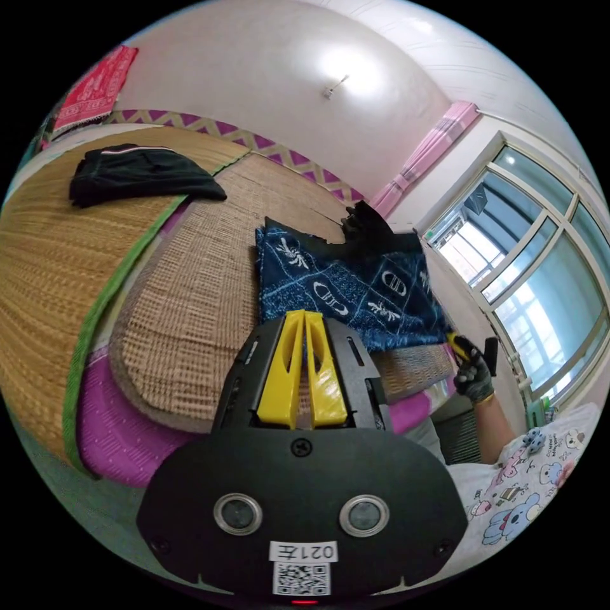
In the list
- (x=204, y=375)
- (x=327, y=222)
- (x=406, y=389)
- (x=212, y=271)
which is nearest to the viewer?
(x=204, y=375)

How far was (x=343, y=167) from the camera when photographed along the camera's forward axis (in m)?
1.840

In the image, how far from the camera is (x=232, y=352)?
0.227m

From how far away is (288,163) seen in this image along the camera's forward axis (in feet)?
5.729

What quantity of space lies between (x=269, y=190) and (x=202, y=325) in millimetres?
800

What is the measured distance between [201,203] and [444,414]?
81.92 inches

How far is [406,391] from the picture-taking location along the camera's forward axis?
399mm

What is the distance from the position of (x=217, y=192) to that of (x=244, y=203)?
116 millimetres

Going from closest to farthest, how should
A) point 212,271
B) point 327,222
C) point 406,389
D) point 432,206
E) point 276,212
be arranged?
1. point 212,271
2. point 406,389
3. point 276,212
4. point 327,222
5. point 432,206

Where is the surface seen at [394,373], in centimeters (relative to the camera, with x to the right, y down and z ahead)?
(22.4, 16.0, 41.1)

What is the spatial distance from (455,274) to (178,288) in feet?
6.480

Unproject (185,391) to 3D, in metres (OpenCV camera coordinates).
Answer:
(-0.137, 0.089, 0.162)

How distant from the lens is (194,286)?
0.812 ft

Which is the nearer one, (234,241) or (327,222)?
(234,241)

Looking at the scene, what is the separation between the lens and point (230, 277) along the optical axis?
1.005 ft

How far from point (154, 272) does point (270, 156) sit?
2.295m

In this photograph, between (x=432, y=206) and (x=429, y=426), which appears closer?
(x=429, y=426)

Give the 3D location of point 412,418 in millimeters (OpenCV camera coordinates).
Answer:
(265, 269, 357)

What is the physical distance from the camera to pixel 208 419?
0.518 feet

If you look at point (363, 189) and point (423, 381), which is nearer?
point (423, 381)

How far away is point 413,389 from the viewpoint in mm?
421

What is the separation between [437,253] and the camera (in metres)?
1.502

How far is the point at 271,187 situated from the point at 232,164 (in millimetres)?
302
